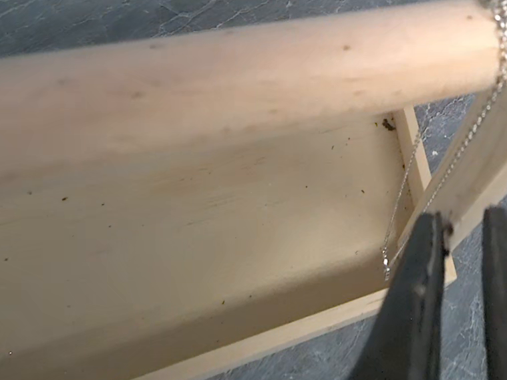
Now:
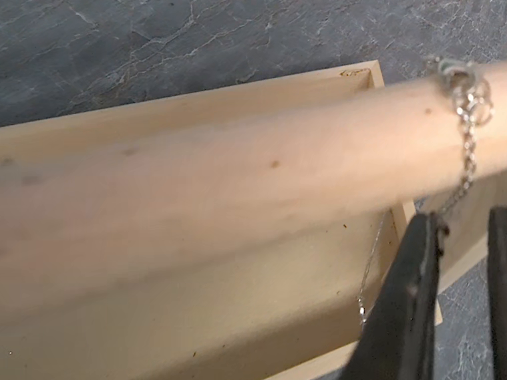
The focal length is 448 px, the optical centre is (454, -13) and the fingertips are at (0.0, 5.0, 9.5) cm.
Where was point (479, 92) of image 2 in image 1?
out of view
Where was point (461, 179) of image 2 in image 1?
[497, 79]
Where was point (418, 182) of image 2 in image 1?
[462, 76]
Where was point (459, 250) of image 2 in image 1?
[483, 181]
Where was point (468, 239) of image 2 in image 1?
[494, 165]
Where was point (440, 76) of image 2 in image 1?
out of view
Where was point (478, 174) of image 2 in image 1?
out of view
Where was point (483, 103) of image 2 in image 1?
out of view
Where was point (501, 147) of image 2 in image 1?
out of view
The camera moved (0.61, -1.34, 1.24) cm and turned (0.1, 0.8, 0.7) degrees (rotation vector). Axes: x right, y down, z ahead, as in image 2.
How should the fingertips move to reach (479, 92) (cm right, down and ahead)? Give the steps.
In image 1: out of view, so can't triangulate
Estimated depth ≈ 7.6 cm
Right of the camera = (x - centre x) * depth / focal length = (479 - 454) * 7.6 / 448 = 0.4 cm
Down from the camera = (y - centre y) * depth / focal length = (92 - (-13)) * 7.6 / 448 = 1.8 cm
Offset = (right, down, depth) - fingertips = (0.4, 1.8, 7.6) - (0.0, 5.0, 9.5) = (0.4, -3.2, -1.9) cm
Would the fingertips close on that exact spot? no
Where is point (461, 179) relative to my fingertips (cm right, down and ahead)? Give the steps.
In image 1: (497, 79)
Lens distortion: small
Corrected for the turn = (497, 79) rotated by (-0.1, -0.8, -0.7) degrees = (492, 79)
Disparity in y = 79 - 179 = -100 px
Pixels from centre = 79 - (-13) = 92 px
Depth = (focal length * move down - pixels from centre * move ahead) / disparity = (448 * (-1.34) - 92 * 1.24) / (-100) = (-600.32 - 114.08) / (-100) = -714.4 / (-100) = 7.1 cm
Right of the camera ≈ 0.1 cm
Down from the camera ≈ 2.9 cm
Offset = (right, down, depth) - fingertips = (0.1, 2.9, 7.1) - (0.0, 5.0, 9.5) = (0.1, -2.1, -2.4) cm
Would the fingertips close on that exact spot? no
